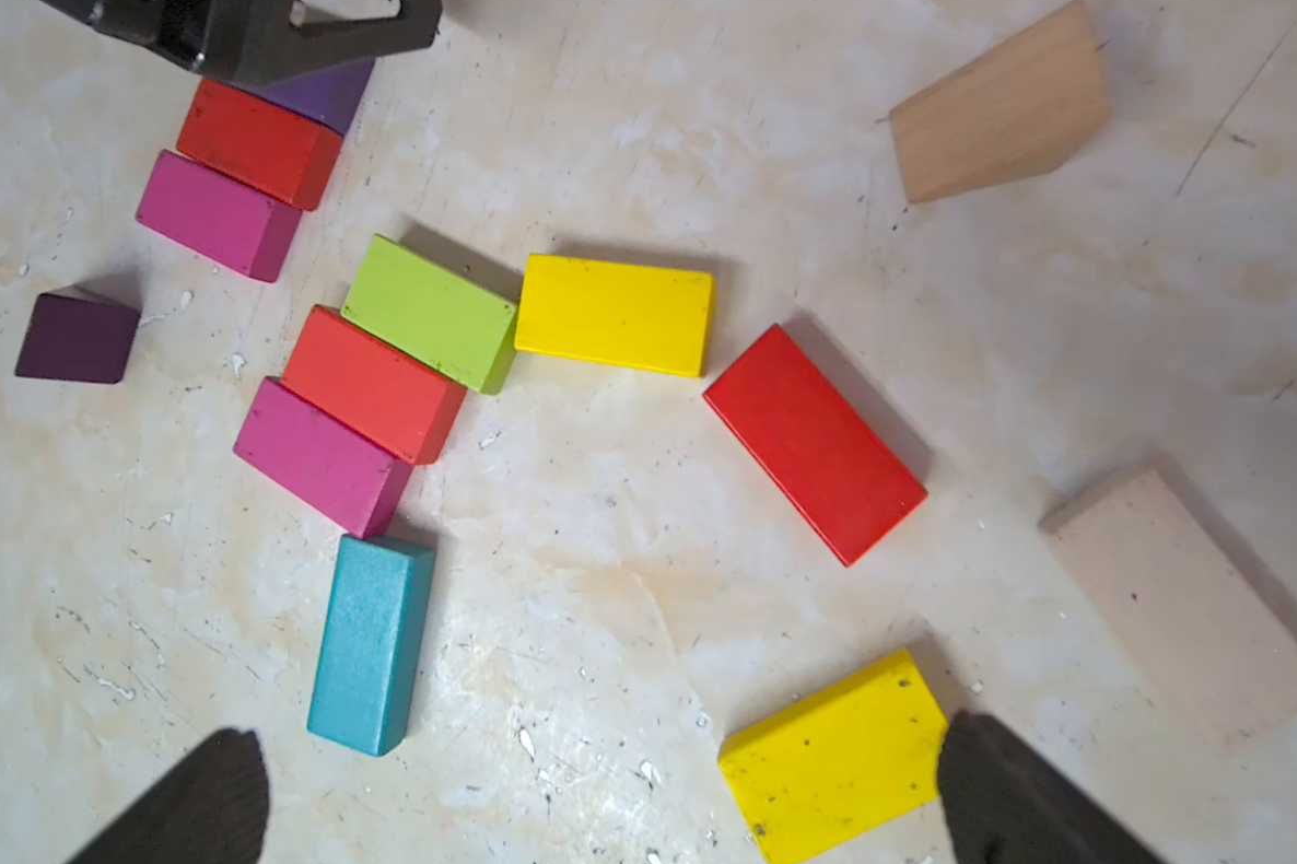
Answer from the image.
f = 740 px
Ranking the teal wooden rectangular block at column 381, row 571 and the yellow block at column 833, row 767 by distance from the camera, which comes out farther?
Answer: the teal wooden rectangular block
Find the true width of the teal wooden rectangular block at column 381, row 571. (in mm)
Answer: 32 millimeters
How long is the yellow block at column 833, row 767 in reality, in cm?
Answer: 6.1 centimeters
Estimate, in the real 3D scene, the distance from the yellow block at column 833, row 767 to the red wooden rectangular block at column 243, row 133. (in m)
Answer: 0.278 meters
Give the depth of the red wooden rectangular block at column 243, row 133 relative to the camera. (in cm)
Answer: 27.7 centimeters
